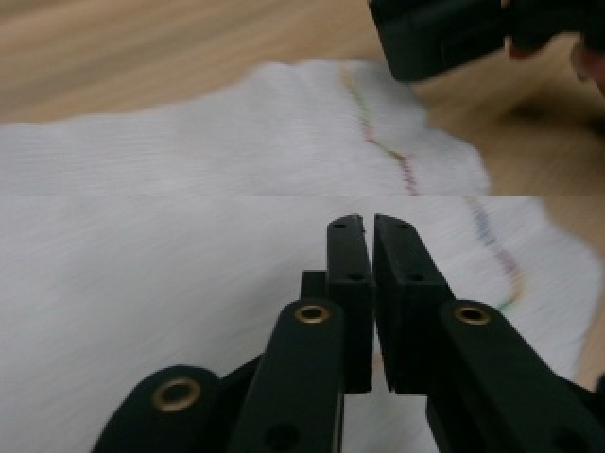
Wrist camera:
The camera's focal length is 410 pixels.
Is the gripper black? Yes, it's black.
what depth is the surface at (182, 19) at 213 mm
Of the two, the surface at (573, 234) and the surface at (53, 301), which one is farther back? the surface at (573, 234)
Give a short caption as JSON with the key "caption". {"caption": "Black robot gripper over a white cloth with colourful stitching"}
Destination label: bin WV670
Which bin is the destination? Bin WV670
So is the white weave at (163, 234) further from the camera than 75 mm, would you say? yep
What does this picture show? A black gripper is held over a white cloth with multicoloured stitching on a wood-grain surface, with part of another black device at the top right.
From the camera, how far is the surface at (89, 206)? 146 mm
